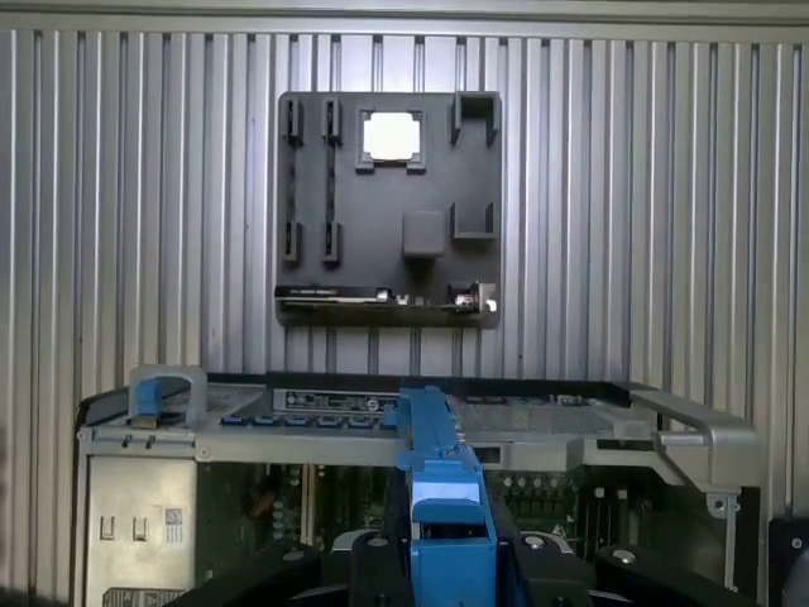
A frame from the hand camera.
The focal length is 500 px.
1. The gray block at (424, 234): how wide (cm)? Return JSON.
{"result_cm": 3}
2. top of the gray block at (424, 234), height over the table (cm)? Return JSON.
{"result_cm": 14}
